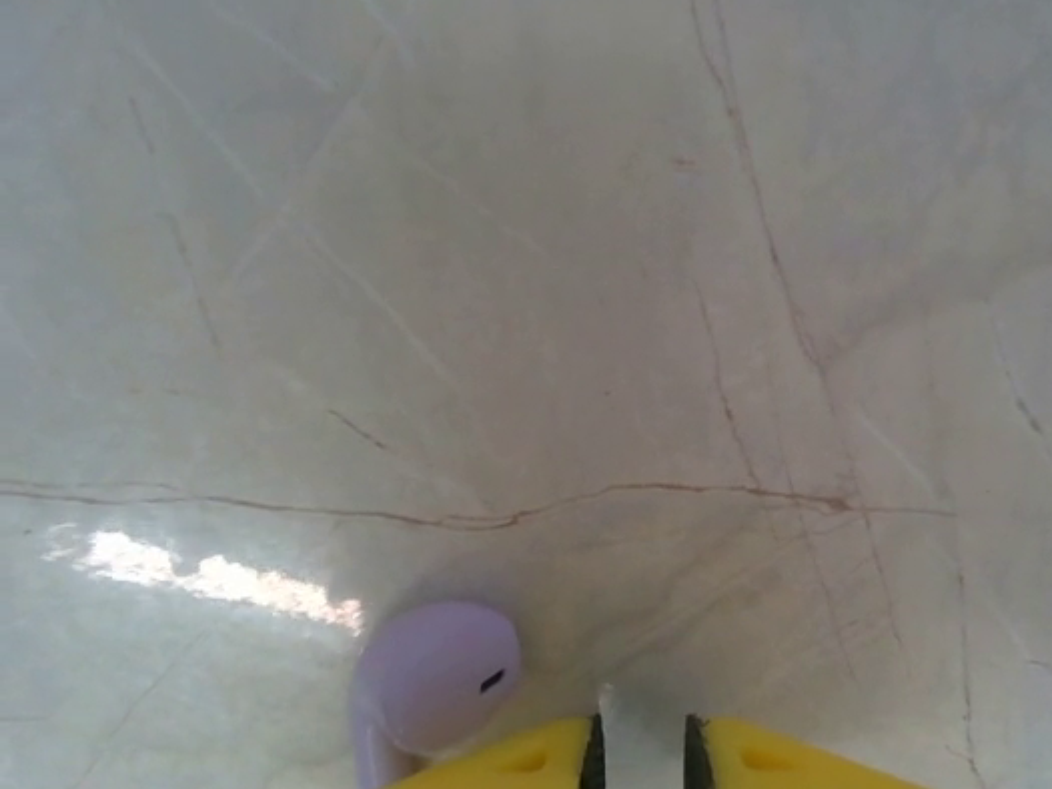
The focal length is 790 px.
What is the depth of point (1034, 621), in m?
0.097
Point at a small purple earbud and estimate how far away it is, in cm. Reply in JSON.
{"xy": [437, 665], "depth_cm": 8.7}
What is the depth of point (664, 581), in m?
0.089
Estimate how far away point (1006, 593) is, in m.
0.095
